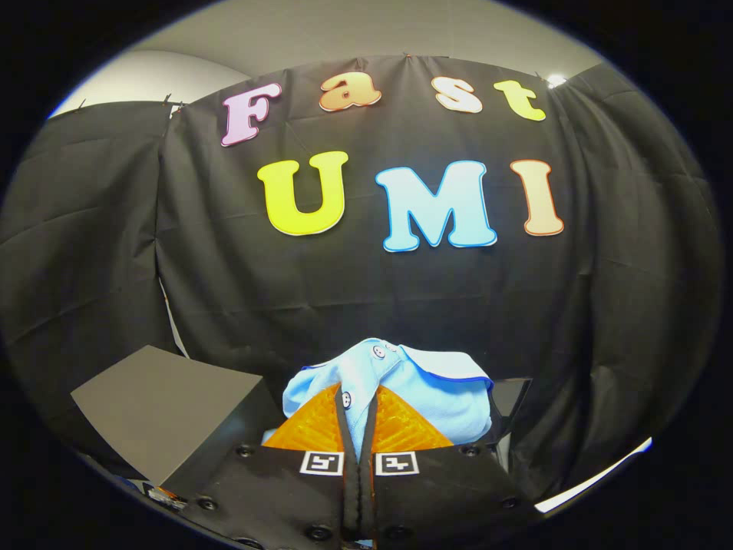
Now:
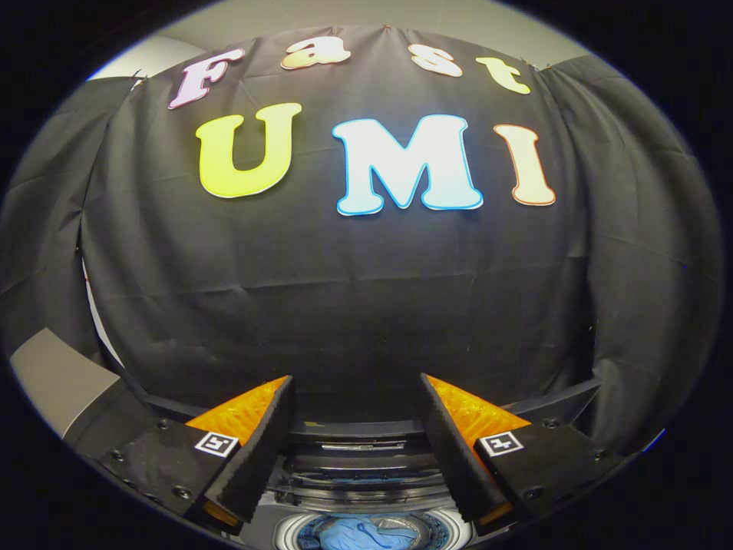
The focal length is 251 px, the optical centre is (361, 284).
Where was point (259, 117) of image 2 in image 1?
[313, 164]
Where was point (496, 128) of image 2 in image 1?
[513, 165]
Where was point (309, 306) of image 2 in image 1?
[363, 320]
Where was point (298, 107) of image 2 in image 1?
[345, 155]
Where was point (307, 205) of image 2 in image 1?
[358, 242]
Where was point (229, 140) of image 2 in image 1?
[289, 185]
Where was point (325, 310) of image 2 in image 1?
[376, 323]
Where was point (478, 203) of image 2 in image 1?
[493, 241]
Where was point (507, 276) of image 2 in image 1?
[518, 296]
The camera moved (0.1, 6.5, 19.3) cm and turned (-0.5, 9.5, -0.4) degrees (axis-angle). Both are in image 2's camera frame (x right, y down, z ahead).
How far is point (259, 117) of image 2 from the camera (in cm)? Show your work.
Match in image 1: (313, 164)
Lens distortion: too large to triangulate
Depth by eye ≈ 50.0 cm
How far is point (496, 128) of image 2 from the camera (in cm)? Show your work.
Match in image 1: (513, 165)
Lens distortion: too large to triangulate
Depth by eye ≈ 48.4 cm
